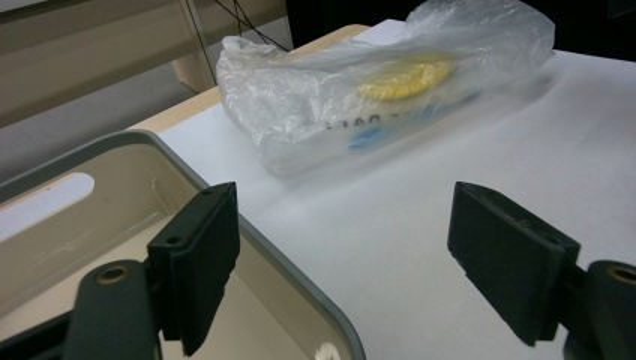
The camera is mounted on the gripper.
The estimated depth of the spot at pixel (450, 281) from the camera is 0.223 m.
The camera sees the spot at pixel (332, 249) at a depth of 0.254 m.
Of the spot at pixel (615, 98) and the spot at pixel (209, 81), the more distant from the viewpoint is the spot at pixel (209, 81).
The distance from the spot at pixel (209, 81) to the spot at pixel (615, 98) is 1.802 m.
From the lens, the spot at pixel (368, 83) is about 0.332 m away.
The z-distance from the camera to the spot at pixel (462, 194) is 0.090 m.
